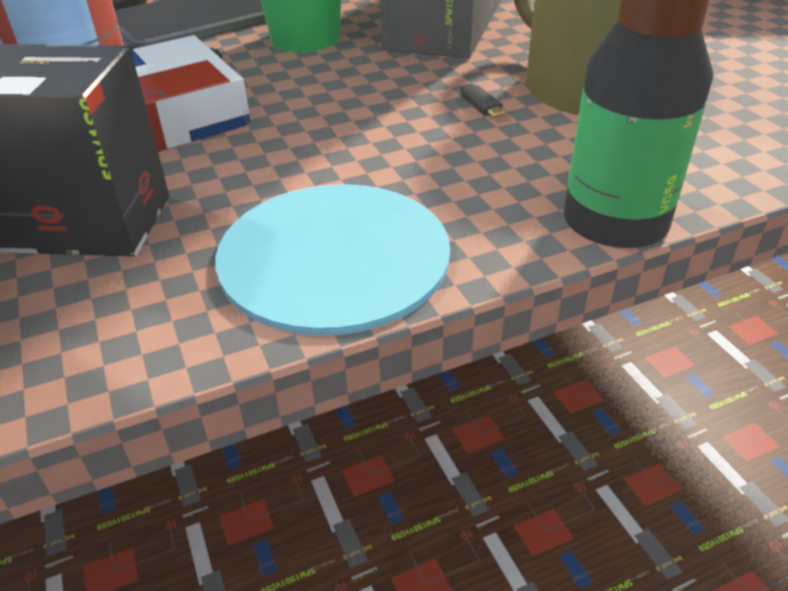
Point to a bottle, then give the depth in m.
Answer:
(638, 123), 0.266 m

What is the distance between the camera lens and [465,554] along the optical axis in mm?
865

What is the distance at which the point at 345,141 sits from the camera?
1.237 feet

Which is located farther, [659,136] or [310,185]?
[310,185]

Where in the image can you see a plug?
[482,100]

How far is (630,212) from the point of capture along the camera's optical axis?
0.955ft

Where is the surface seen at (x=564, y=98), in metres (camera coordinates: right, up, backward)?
(0.093, 0.107, -0.393)

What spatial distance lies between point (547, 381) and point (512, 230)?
31.21 inches

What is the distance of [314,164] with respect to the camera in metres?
0.360

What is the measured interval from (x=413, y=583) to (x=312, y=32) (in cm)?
63.5

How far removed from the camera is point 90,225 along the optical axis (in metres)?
0.295

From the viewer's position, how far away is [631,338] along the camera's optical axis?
44.73 inches

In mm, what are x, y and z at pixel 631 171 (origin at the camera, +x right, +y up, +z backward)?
(92, 48, -279)

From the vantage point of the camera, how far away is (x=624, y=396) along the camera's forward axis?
3.433 ft

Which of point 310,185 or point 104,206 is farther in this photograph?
point 310,185

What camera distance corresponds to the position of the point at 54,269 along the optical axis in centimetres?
30.0

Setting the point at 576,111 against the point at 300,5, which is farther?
the point at 300,5

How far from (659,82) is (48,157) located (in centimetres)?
22.9

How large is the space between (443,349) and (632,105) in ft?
0.376
